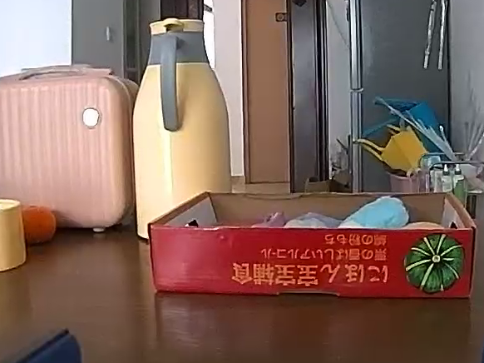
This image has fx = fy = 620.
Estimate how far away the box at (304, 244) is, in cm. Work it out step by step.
Real span ≈ 32.2 cm
Endpoints: (149, 243), (473, 246)
Span in pixels = √((473 − 149)² + (246 − 243)²) = 324 px
Distance from the camera = focal length × real span ÷ span in pixels = 620 × 32.2 ÷ 324 = 61.6 cm
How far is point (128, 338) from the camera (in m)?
0.51
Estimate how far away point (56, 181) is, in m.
0.91
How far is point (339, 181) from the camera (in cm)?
450.9
